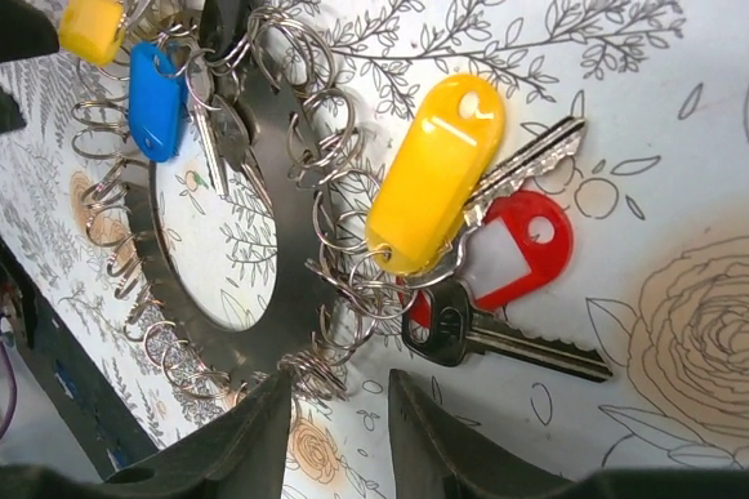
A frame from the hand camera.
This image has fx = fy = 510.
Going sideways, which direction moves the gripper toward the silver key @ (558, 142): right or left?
Right
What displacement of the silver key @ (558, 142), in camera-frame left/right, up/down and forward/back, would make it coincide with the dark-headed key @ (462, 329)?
1.4 cm left; 3.9 cm down; 2.6 cm forward
